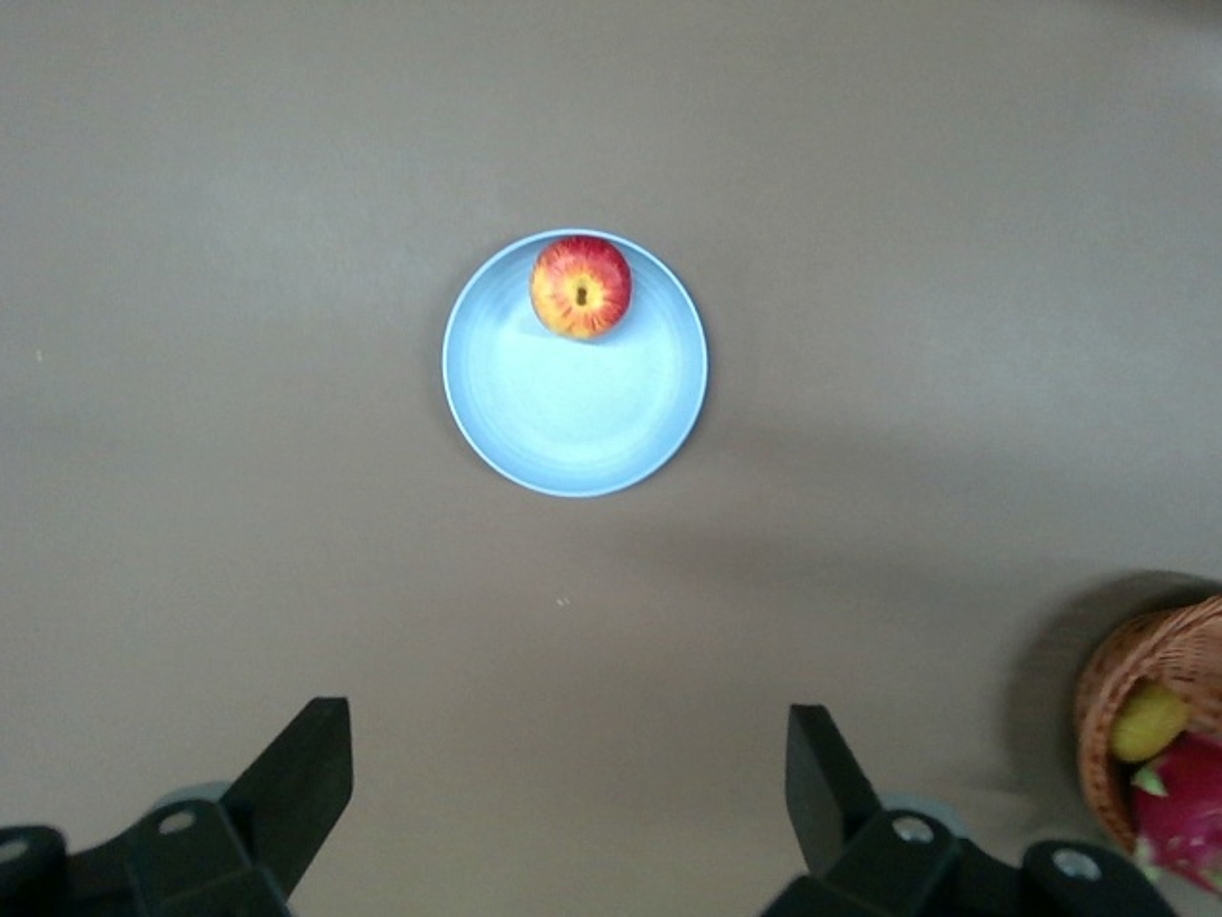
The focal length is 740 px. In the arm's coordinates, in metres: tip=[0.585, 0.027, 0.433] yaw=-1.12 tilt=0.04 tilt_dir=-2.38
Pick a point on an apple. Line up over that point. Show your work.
Apple: at (583, 287)
Where the gripper would land: (597, 477)
Gap right in the picture: about -0.006 m
Gap up in the picture: about 0.141 m
Picture right, in the arm's axes = (cos(yaw), sin(yaw)) = (cos(-1.12), sin(-1.12)) = (0.436, -0.900)
Picture up, in the arm's axes = (-sin(yaw), cos(yaw)) = (0.900, 0.436)
Move = gap right * picture right + gap up * picture up = -0.006 * (0.436, -0.900) + 0.141 * (0.900, 0.436) = (0.124, 0.067) m
Target = tip + move = (0.585, 0.027) + (0.124, 0.067) = (0.709, 0.094) m
Distance to move = sqrt(0.124^2 + 0.067^2) = 0.141 m
Lined up before moving (within 0.02 m)? 0.141 >= 0.02, so no
